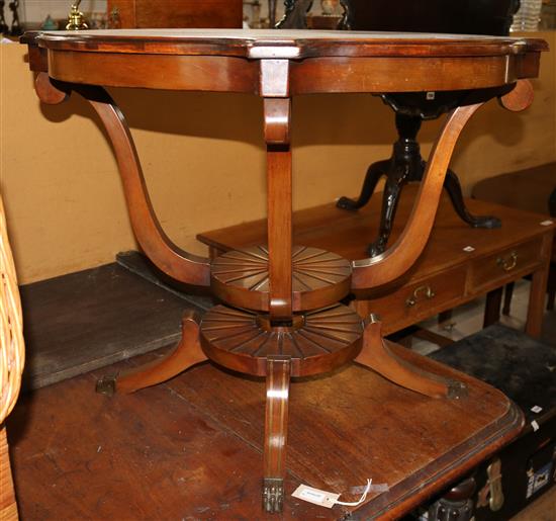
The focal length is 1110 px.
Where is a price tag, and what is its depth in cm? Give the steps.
Location: (315, 496)
Edge pixels: (293, 491), (336, 501)
Apparent size = √((336 − 293)² + (501 − 491)²) = 44 px
Actual size ≈ 7.4 cm
Distance = focal length × actual size ÷ apparent size = 1110 × 7.4 ÷ 44 = 186.7 cm
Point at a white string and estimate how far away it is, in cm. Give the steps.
Location: (360, 500)
Edge pixels: (337, 504), (372, 482)
Apparent size = √((372 − 337)² + (504 − 482)²) = 41 px
Actual size ≈ 7.0 cm
Distance = focal length × actual size ÷ apparent size = 1110 × 7.0 ÷ 41 = 189.5 cm
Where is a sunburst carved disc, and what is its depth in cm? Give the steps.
Location: (293, 341)
Edge pixels: (202, 339), (360, 339)
Apparent size = 360 − 202 = 158 px
Actual size ≈ 28.9 cm
Distance = focal length × actual size ÷ apparent size = 1110 × 28.9 ÷ 158 = 203.0 cm
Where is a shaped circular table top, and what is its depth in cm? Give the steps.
Location: (286, 46)
Edge pixels: (31, 58), (537, 62)
Apparent size = √((537 − 31)² + (62 − 58)²) = 506 px
Actual size ≈ 77.6 cm
Distance = focal length × actual size ÷ apparent size = 1110 × 77.6 ÷ 506 = 170.2 cm
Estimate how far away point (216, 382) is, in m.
2.27
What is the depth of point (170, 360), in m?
2.15
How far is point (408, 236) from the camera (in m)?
2.06
